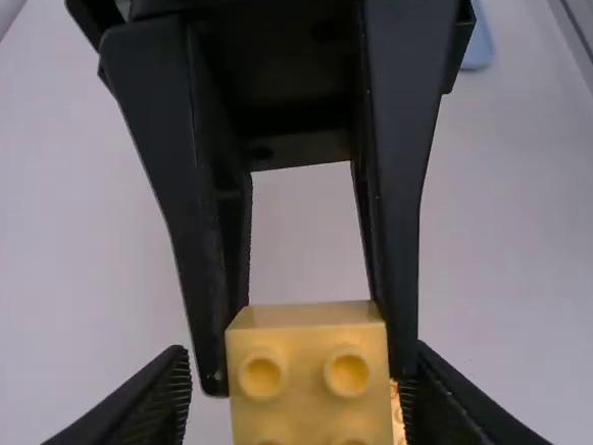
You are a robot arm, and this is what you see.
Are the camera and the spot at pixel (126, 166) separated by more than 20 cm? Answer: yes
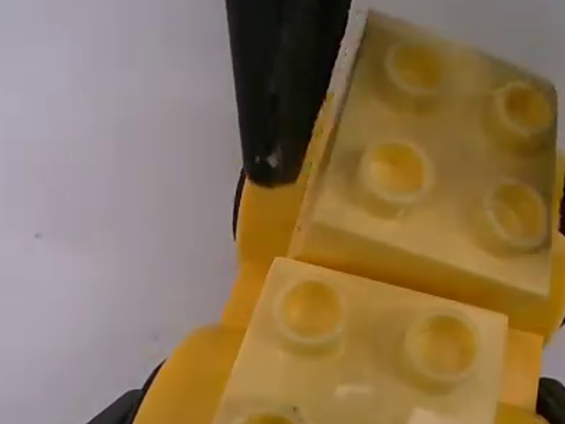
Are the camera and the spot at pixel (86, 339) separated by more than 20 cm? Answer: no
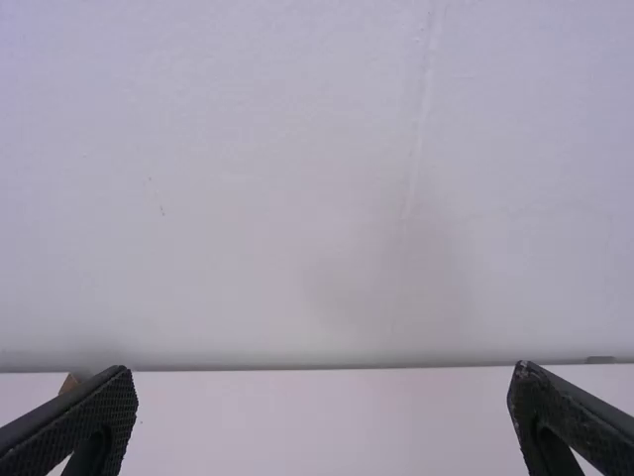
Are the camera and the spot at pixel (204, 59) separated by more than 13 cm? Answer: yes
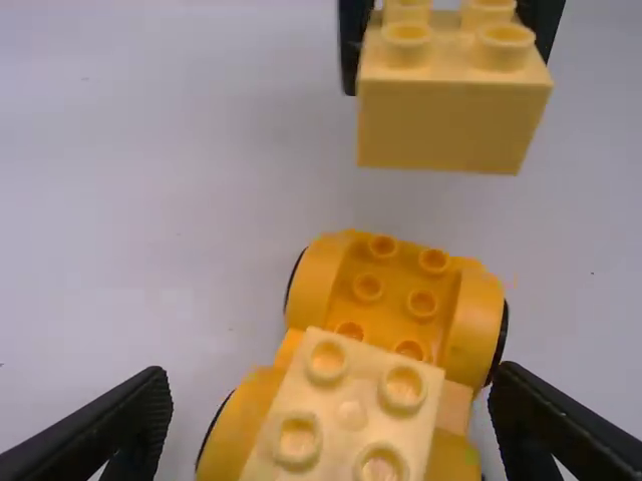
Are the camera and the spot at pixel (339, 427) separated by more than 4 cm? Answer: yes
